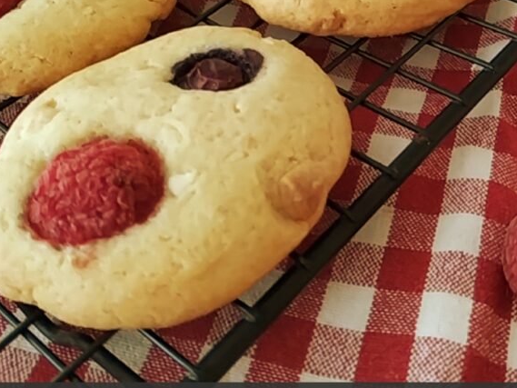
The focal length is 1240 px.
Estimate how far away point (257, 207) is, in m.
0.184
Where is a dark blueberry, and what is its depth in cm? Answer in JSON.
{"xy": [217, 70], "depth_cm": 19.9}
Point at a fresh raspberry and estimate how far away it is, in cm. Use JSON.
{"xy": [95, 192], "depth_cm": 17.8}
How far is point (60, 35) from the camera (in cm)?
21.3
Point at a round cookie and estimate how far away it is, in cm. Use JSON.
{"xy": [173, 174], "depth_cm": 18.5}
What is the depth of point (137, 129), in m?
0.190
